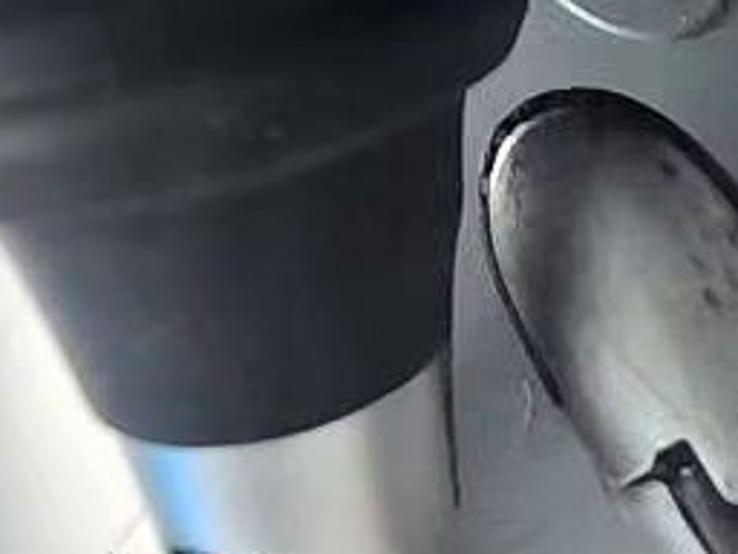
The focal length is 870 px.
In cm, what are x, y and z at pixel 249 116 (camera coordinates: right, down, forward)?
(-0.8, -1.1, 6.1)

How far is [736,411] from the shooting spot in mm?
69

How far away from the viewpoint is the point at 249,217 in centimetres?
6.6

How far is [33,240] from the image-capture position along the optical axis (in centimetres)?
6.6

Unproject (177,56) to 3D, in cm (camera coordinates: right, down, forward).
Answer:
(-1.2, -1.4, 5.8)

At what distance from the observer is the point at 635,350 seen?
70mm

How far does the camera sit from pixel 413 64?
0.063m

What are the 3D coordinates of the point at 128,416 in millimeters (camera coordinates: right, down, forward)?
(-20, 12, 76)

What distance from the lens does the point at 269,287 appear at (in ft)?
0.227

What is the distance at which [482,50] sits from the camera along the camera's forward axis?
0.068m

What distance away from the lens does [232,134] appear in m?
0.061

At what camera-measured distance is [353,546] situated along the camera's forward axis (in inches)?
3.02
